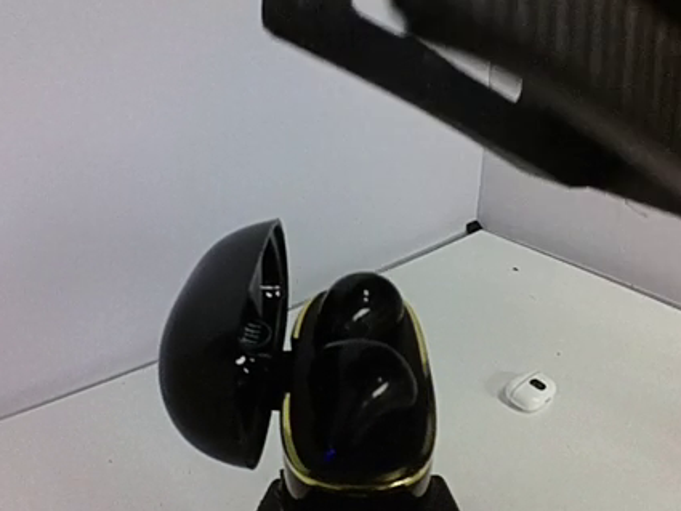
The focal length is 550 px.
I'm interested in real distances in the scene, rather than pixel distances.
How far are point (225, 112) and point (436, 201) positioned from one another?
44.2 cm

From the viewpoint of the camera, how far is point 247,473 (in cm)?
47.2

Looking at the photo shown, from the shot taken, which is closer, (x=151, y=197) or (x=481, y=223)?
(x=151, y=197)

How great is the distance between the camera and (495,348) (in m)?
0.649

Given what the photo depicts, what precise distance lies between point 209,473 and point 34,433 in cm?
20.1

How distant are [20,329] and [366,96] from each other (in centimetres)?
52.3

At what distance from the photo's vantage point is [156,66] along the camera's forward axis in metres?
0.512

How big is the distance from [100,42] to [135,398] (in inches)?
14.69

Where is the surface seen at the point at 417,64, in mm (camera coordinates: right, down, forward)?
(13, -33, 90)

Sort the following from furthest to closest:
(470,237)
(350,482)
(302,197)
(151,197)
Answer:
(470,237) > (302,197) > (151,197) > (350,482)

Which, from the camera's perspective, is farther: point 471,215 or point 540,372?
point 471,215

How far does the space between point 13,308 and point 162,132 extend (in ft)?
0.809

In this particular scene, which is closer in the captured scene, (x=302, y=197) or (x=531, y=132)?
(x=531, y=132)

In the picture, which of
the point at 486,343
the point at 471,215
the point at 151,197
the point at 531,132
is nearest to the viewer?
the point at 531,132

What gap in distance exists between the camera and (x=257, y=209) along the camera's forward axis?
0.668 meters

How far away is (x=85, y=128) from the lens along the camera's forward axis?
48.8 cm

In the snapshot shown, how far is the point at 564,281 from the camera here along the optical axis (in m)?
0.795

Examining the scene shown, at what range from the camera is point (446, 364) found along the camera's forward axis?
622mm

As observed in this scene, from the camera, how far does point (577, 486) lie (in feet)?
1.451

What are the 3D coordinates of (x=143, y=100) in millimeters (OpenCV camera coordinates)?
(-203, -156, 517)

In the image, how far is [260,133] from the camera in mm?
629

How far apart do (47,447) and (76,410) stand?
0.197ft

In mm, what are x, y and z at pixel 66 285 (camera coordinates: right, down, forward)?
(-293, 36, 534)
